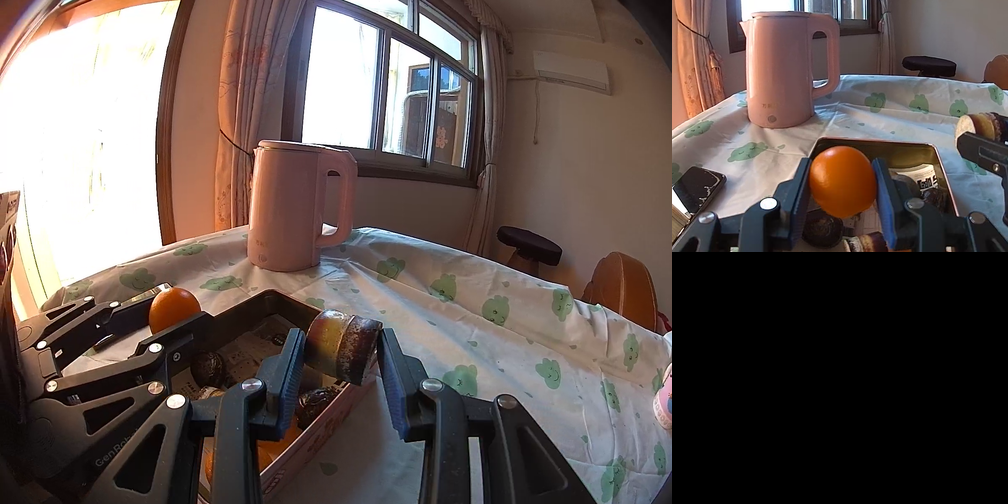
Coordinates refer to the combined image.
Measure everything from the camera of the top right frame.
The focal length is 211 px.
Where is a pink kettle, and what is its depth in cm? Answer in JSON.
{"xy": [788, 68], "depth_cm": 35.9}
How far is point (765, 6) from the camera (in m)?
1.160
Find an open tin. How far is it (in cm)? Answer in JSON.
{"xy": [938, 157], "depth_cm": 21.7}
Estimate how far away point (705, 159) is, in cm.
27.5
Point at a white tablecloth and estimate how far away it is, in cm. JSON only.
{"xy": [786, 149], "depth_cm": 31.5}
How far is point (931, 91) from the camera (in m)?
0.438
